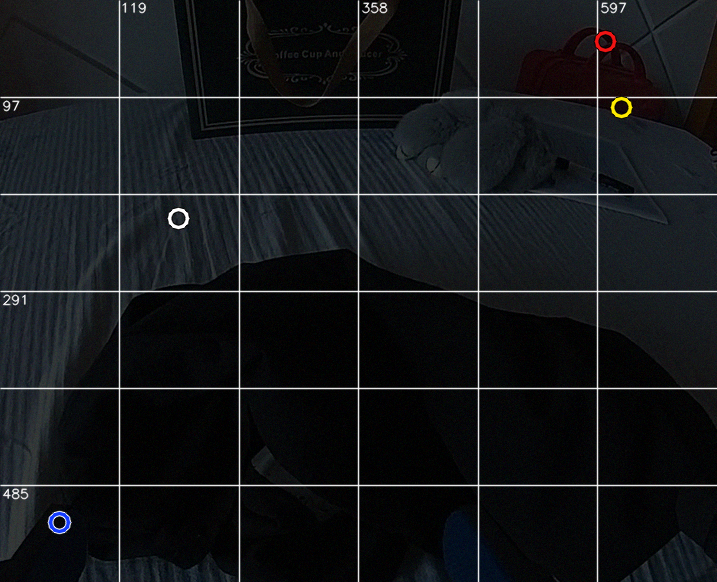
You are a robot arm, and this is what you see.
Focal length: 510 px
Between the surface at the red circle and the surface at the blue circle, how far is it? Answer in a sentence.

The distance is about 1021 millimetres.

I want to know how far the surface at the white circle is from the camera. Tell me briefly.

Roughly 406 millimetres.

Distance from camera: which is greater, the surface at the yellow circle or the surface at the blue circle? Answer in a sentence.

I think the surface at the yellow circle.

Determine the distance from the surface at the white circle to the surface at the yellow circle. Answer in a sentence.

That's roughly 751 millimetres.

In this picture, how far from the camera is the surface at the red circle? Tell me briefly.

786 millimetres or so.

